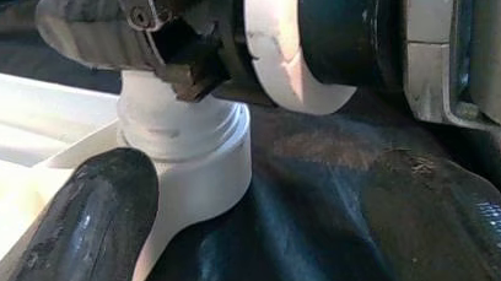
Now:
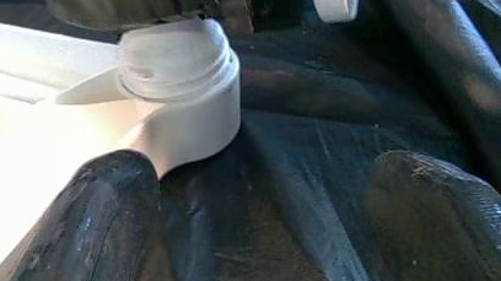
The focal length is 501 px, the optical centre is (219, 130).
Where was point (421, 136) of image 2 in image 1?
hidden
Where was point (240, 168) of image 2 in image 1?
[251, 226]
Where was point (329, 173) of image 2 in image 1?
[348, 228]
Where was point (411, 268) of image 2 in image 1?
on the gripper
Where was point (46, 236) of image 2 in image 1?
on the gripper
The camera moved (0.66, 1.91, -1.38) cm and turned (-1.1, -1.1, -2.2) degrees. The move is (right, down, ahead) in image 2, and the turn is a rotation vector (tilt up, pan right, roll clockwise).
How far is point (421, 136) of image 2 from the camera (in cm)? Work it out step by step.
Same point in image 1: hidden, so can't triangulate
Depth ≈ 22.3 cm
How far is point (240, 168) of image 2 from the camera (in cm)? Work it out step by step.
Same point in image 1: (251, 226)
Lens distortion: small
With the camera's turn undone = (251, 226) rotated by (1.1, 1.1, 2.2) degrees = (257, 218)
Shift in y = 218 - 168 = 50 px
Pixels from centre = 218 - 130 = 88 px
Depth = (focal length * move down - pixels from centre * move ahead) / shift = (501 * 1.91 - 88 * (-1.38)) / 50 = (956.91 - (-121.44)) / 50 = 1078.35 / 50 = 21.6 cm
